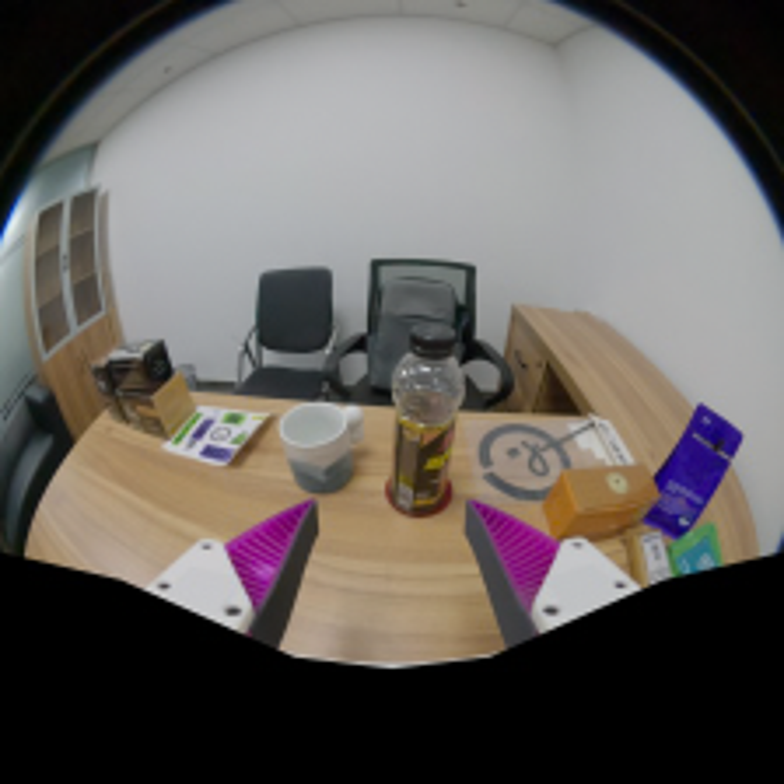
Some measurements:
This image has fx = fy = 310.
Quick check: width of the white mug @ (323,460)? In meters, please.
0.076
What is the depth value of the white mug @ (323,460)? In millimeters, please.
352
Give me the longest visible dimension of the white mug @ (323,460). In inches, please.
4.6
